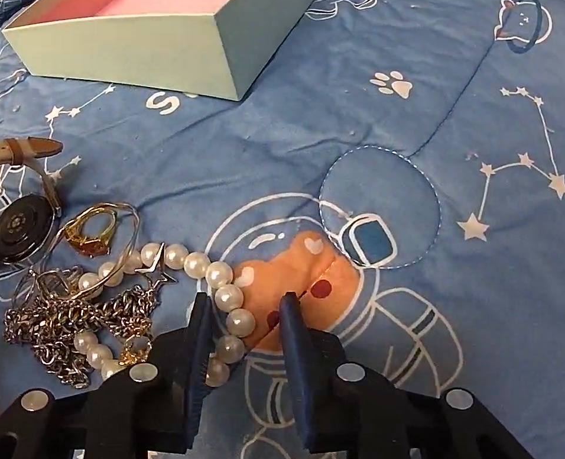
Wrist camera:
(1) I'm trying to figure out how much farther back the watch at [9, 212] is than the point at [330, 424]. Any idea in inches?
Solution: 3.2 inches
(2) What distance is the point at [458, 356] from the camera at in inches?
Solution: 4.2 inches
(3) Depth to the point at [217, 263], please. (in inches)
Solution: 5.0 inches
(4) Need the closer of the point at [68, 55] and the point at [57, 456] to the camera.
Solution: The point at [57, 456]
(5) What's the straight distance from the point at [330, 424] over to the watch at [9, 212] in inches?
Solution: 6.9 inches
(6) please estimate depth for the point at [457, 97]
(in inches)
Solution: 6.3 inches
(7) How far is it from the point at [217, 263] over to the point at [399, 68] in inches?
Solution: 5.3 inches
